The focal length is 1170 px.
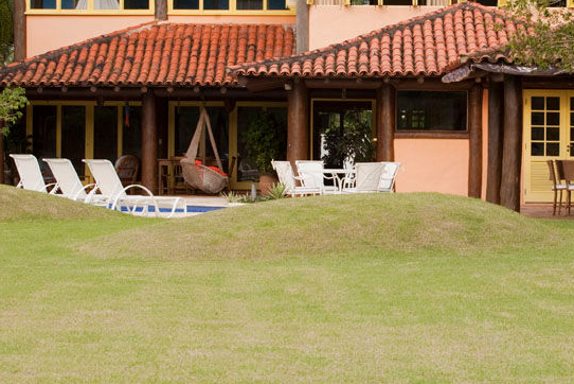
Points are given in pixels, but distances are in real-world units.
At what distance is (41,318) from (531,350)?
10.5 feet

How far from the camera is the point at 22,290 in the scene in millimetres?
9207

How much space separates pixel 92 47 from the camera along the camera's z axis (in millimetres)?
23430

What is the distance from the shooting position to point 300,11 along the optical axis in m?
22.8

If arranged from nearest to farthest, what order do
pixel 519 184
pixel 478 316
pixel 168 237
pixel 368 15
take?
pixel 478 316, pixel 168 237, pixel 519 184, pixel 368 15

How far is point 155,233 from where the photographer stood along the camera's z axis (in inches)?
486

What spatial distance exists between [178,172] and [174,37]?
9.14 feet

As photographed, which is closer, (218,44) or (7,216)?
(7,216)

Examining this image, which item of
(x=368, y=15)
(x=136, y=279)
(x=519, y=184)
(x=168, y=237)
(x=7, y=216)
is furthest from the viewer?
(x=368, y=15)

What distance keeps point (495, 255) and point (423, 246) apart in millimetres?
741

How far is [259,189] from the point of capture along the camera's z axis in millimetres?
22421

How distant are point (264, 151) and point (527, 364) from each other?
17605mm

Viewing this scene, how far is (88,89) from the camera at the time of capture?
896 inches

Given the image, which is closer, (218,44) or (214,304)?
(214,304)

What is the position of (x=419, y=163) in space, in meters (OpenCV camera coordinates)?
(2.34, -0.49, 20.53)

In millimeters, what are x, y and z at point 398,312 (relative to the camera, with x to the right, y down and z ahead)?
(773, 831, 8100)

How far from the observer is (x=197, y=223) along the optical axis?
12.7 m

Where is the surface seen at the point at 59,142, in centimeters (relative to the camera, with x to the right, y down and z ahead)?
(-478, -105, 2503)

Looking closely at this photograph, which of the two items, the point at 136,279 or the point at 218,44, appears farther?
the point at 218,44

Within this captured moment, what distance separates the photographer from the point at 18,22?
2456cm

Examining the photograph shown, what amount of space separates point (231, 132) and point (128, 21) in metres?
3.14

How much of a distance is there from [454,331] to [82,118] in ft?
61.4

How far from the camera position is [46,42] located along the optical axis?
2465 cm
